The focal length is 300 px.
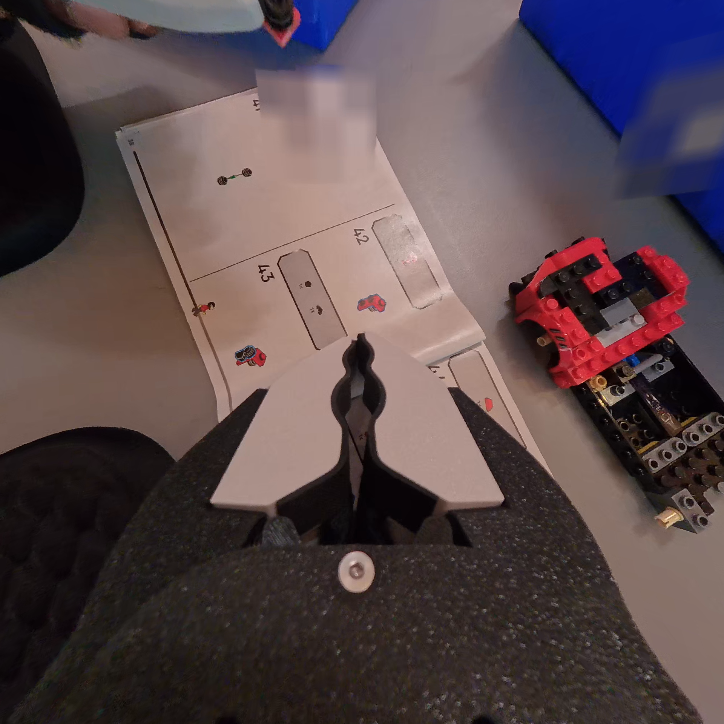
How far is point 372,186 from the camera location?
6.60 inches

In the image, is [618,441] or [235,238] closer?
[618,441]

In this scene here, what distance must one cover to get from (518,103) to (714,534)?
0.249 meters

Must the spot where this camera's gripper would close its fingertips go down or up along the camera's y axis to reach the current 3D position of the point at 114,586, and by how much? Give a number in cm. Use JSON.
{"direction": "down", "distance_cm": 4.8}

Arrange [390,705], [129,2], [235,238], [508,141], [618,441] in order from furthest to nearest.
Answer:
1. [508,141]
2. [235,238]
3. [618,441]
4. [129,2]
5. [390,705]

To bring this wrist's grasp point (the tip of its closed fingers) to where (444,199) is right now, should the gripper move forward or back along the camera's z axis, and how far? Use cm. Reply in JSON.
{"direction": "forward", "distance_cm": 2.6}

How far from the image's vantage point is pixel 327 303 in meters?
0.152

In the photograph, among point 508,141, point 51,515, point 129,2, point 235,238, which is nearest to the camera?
point 129,2

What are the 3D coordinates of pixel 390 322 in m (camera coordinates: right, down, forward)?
(0.014, -0.020, 0.150)

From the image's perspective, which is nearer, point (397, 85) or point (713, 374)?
point (713, 374)

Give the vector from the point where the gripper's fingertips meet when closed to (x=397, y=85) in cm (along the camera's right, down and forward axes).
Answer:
(2.3, -15.9, 4.1)

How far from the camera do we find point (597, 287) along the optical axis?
0.135 meters

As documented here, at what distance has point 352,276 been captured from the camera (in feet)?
0.507

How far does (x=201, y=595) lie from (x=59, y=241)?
0.192 metres

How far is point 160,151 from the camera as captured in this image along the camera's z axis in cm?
16.7

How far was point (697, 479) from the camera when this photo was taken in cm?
13.3

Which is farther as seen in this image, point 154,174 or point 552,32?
point 552,32

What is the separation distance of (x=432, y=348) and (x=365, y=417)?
4.6 centimetres

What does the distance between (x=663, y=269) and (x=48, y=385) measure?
28.3 cm

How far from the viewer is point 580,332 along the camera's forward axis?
12.6cm

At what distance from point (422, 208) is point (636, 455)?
156 mm

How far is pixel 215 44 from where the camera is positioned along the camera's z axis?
0.608 ft

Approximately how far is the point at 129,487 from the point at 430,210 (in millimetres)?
190

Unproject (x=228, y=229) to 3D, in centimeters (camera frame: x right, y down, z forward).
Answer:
(-6.9, -6.9, 15.8)

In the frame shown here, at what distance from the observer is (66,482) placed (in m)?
0.114

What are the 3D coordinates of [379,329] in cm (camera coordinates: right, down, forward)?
(0.8, -1.6, 14.9)

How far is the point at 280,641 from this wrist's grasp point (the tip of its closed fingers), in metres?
0.113
